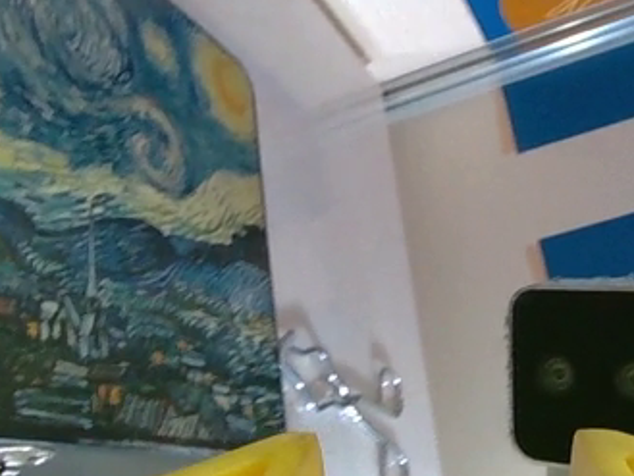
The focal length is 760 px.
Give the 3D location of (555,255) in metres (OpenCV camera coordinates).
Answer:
(0.259, 0.020, 0.801)

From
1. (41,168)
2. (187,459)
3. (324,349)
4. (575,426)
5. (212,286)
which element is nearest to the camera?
(575,426)

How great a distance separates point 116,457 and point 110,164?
0.287 feet

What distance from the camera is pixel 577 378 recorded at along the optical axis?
172mm

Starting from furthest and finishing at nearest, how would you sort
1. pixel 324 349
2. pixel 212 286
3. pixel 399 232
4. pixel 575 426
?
pixel 399 232
pixel 324 349
pixel 212 286
pixel 575 426

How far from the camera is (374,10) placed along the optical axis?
0.820 metres

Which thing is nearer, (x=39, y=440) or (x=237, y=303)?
(x=39, y=440)

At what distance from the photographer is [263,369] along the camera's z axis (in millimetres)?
295

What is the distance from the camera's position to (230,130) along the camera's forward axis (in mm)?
325

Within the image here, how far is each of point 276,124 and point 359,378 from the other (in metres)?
0.205

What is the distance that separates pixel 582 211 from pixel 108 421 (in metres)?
0.687

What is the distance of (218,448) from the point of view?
10.11 inches

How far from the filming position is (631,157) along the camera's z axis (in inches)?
31.47

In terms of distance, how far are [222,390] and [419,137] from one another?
706 millimetres

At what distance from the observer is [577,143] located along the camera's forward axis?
0.835 metres

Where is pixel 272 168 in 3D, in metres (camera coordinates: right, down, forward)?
(-0.031, -0.051, 0.560)

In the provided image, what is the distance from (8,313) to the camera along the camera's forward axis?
0.648 feet

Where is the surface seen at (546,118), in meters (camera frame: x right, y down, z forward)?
(0.271, -0.141, 0.864)

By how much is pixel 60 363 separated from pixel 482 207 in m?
0.705

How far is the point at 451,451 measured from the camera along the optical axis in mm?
774

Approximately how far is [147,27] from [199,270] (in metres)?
0.092

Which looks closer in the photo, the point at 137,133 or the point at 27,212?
the point at 27,212

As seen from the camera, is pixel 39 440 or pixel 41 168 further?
pixel 41 168
